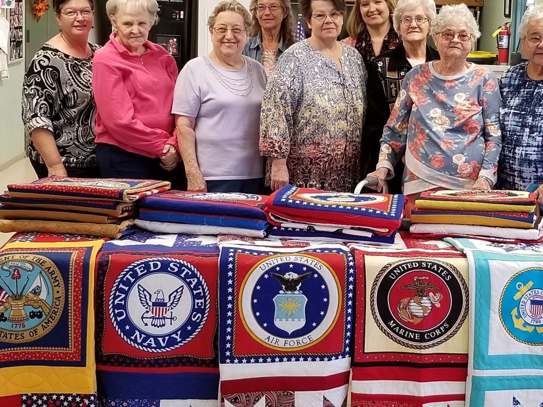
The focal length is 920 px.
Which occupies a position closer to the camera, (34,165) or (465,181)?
(465,181)

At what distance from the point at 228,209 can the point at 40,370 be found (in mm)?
687

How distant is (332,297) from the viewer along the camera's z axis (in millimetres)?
2515

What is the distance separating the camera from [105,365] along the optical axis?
2.57 m

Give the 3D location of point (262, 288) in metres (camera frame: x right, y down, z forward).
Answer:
(-0.02, 0.23, 2.51)

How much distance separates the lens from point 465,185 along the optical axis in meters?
3.17

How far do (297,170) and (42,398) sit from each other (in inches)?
52.2

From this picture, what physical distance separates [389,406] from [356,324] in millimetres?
249

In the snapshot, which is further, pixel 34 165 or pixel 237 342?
pixel 34 165

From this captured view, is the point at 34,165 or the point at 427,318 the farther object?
the point at 34,165

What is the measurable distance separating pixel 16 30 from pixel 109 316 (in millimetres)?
6255

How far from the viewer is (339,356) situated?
2.53 metres

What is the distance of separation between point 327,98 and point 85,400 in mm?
1414

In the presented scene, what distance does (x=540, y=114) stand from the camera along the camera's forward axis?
3.13 metres

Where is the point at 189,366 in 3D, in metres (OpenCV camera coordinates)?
(-0.22, 0.45, 2.56)

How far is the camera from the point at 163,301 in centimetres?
253

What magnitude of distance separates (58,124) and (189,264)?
50.2 inches

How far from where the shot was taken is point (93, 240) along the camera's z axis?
104 inches

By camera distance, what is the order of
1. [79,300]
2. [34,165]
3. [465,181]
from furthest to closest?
[34,165] → [465,181] → [79,300]

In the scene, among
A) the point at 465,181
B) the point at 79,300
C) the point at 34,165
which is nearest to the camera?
the point at 79,300

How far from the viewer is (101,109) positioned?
336 cm

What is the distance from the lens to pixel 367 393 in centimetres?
255

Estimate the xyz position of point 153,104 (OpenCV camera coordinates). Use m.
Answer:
(-0.43, -0.36, 3.42)
